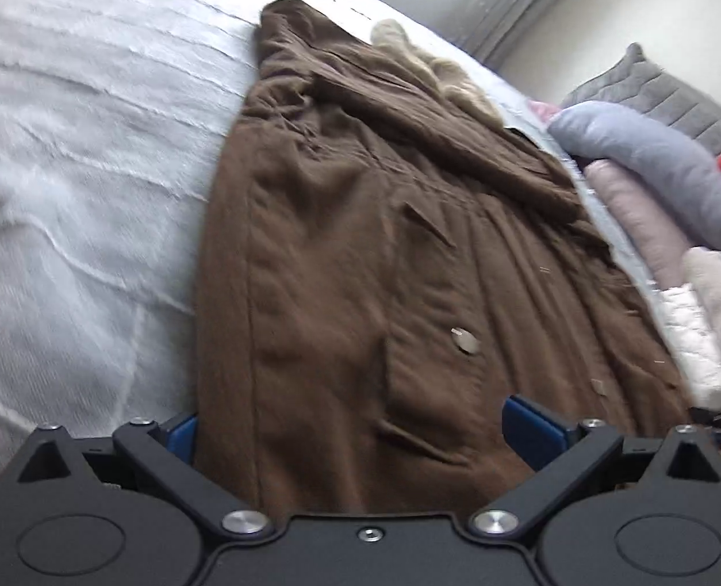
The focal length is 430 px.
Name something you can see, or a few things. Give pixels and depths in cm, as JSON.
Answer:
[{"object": "grey bedspread", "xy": [62, 169], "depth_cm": 14.6}]

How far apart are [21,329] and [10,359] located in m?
0.011

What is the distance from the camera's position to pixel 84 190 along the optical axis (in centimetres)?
14.9

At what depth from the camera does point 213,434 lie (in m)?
0.122

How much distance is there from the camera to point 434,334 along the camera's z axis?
0.209 meters

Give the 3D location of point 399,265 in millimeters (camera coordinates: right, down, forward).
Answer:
(20, -14, 223)

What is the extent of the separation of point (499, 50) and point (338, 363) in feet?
9.174

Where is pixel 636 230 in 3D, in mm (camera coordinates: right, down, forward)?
(691, -160, 903)

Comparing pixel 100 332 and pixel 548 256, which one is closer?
pixel 100 332

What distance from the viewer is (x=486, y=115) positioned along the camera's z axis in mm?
578

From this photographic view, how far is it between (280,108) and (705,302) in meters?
0.801

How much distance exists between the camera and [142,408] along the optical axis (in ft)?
0.390

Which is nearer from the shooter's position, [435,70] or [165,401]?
[165,401]

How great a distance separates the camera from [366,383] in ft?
0.544

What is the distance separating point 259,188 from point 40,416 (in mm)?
143

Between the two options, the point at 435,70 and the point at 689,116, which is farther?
the point at 689,116

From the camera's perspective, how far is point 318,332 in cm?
16.6

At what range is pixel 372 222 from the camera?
0.227 meters
